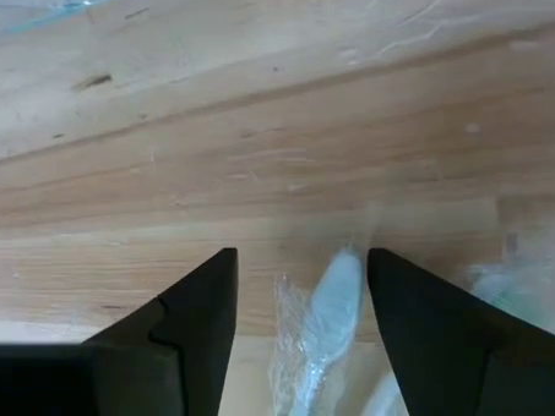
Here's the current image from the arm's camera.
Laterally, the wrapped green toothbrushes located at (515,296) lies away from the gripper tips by 2.0 inches to the right.
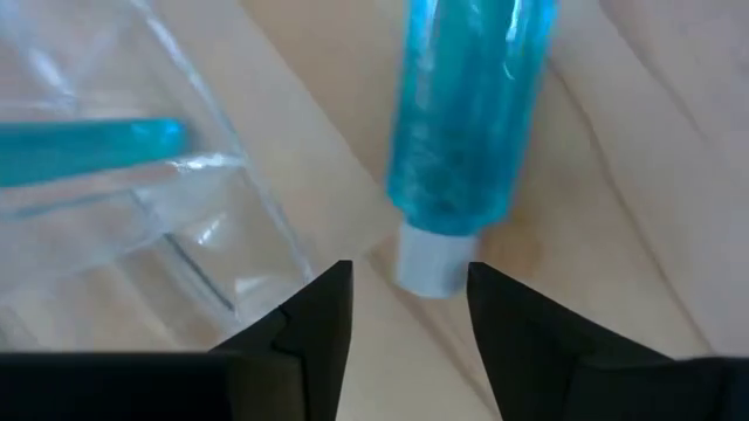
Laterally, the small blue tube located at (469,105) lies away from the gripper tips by 0.5 inches to the right.
